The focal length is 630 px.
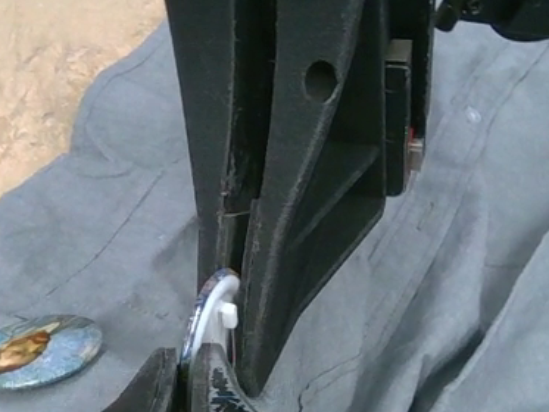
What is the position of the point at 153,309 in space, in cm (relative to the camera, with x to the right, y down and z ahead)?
(-5.6, 4.8, 28.7)

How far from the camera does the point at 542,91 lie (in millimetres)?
446

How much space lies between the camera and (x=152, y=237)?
1.013 feet

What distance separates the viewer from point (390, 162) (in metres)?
0.20

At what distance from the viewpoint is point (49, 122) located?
14.01 inches

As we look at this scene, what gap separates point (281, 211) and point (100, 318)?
15.7cm

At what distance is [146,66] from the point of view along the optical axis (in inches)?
15.35

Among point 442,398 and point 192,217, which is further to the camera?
point 192,217

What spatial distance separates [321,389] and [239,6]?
18.1 centimetres

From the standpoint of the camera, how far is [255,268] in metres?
0.16

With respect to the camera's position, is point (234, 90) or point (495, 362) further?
point (495, 362)

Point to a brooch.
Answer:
[220,311]

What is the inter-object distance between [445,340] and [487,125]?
0.18 metres

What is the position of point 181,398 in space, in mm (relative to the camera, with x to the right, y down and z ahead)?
(-17, 35, 111)

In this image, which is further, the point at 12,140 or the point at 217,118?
the point at 12,140

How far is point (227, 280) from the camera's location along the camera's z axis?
15.8 cm

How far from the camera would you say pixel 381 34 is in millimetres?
162

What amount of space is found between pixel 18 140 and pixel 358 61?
0.786 feet
